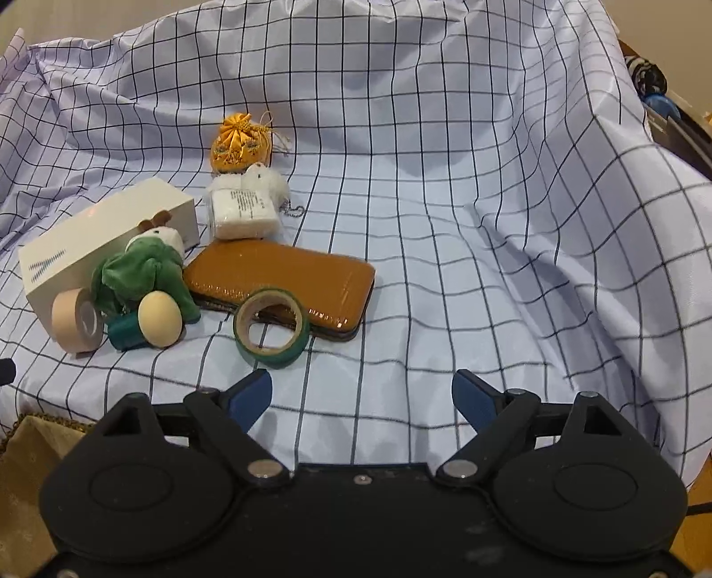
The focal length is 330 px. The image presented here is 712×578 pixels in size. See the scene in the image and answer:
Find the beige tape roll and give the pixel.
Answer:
[76,320]

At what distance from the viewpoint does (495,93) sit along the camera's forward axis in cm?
35.5

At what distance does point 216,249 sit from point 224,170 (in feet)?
0.55

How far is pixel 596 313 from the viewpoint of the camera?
0.19 m

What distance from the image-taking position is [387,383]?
7.96 inches

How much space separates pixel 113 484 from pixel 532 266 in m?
0.33

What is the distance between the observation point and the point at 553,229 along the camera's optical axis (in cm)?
26.5

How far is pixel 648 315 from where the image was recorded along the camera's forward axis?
154 mm

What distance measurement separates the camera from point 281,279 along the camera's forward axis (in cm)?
24.3

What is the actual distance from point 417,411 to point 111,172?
52.1cm

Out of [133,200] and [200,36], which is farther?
[200,36]

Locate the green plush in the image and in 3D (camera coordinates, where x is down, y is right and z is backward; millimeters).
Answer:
[143,276], at (-13, -155, -194)

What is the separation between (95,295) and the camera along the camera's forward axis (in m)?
0.19

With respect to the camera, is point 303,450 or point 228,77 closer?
point 303,450

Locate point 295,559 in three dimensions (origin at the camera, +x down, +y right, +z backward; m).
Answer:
(0.038, -0.010, -0.035)

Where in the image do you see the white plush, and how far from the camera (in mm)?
(245,205), 268 mm

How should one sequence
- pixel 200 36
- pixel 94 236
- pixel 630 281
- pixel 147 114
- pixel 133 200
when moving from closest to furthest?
pixel 630 281 → pixel 94 236 → pixel 133 200 → pixel 200 36 → pixel 147 114

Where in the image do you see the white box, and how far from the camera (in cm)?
(107, 236), 21.0 cm

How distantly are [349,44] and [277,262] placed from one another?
0.31 metres

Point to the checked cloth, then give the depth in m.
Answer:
(445, 187), 0.398 m

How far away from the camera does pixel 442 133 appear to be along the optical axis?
0.38 metres

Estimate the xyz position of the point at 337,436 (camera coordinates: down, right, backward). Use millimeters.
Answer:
(83, -16, -182)
